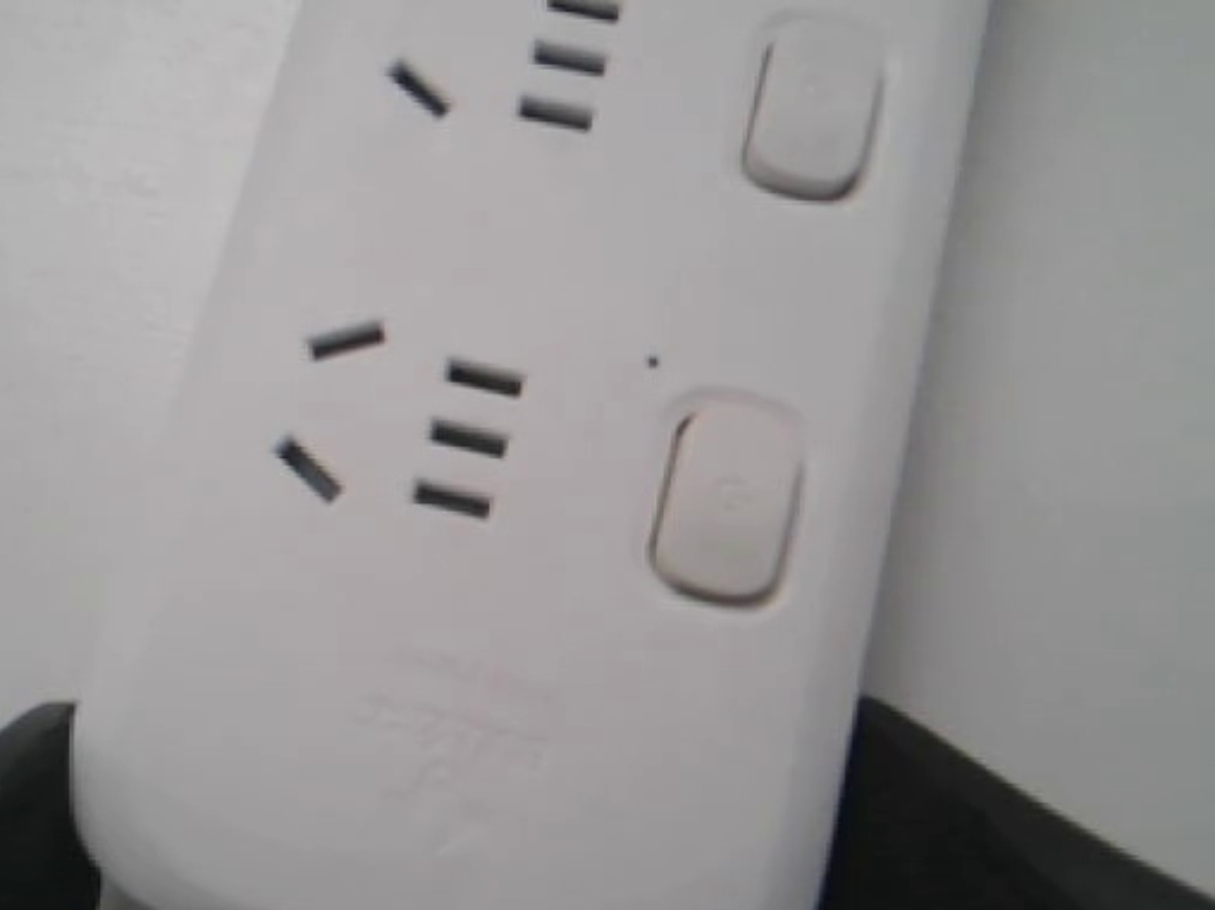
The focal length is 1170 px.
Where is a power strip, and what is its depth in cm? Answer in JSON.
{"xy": [523, 600], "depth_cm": 10.8}
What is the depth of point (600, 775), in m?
0.104
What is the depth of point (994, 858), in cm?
8.6
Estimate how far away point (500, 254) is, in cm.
11.5
